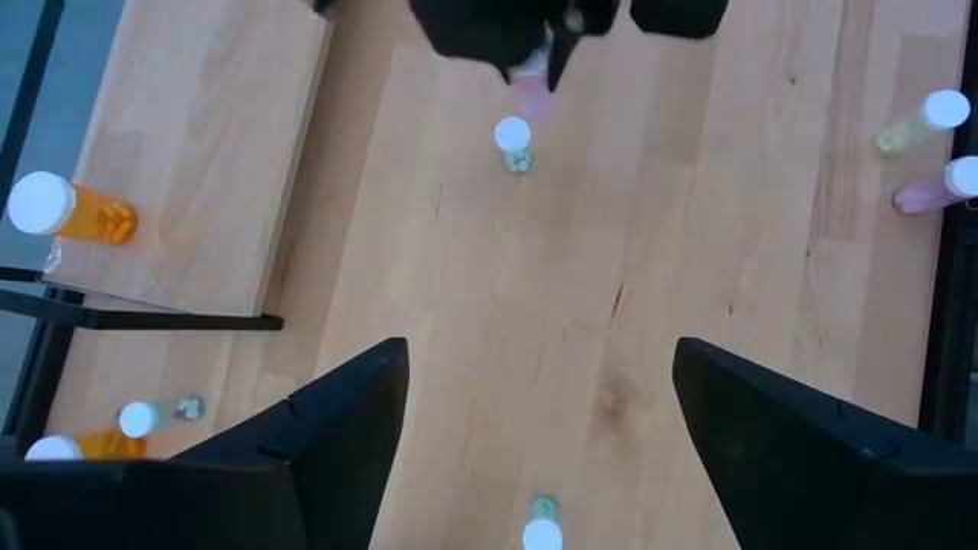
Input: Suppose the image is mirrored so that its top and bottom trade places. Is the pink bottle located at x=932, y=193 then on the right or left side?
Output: right
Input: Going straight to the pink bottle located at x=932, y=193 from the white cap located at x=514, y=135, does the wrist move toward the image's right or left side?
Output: right
